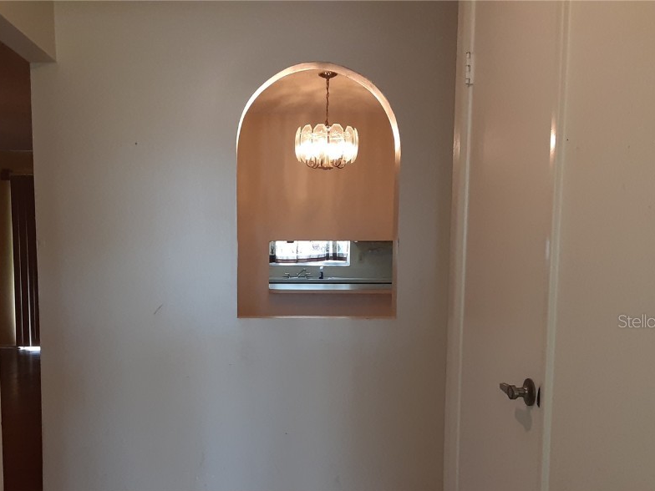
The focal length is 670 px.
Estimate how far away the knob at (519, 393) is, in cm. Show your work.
Edge pixels: (499, 389), (536, 389)
Physical span ~ 9.1 cm
Span in pixels = 536 - 499 = 37 px
Depth = focal length * physical span / span in pixels = 670 * 9.1 / 37 = 164.8 cm
